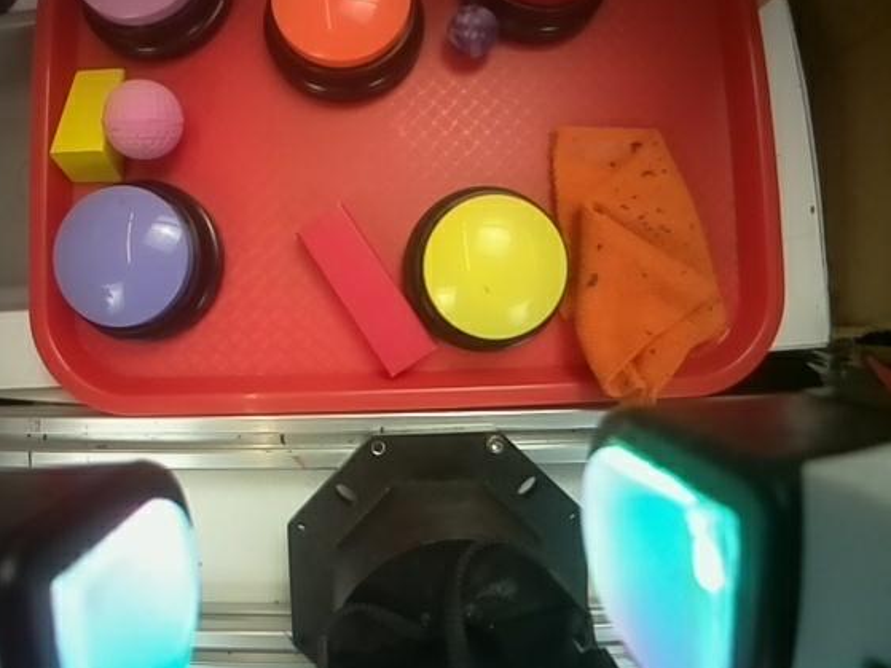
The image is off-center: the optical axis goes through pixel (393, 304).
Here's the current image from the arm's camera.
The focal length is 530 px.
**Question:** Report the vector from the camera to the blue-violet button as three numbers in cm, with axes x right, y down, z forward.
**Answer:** [-13.1, -2.5, 25.4]

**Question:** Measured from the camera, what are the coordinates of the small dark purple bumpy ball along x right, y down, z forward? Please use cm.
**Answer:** [4.3, -14.6, 27.3]

